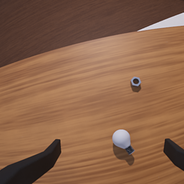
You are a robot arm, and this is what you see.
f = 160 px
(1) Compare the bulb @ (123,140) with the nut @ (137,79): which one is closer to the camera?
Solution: bulb
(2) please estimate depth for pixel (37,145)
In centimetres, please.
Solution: 24.5
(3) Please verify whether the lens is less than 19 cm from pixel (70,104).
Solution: nope
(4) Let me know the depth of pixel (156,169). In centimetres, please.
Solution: 21.2
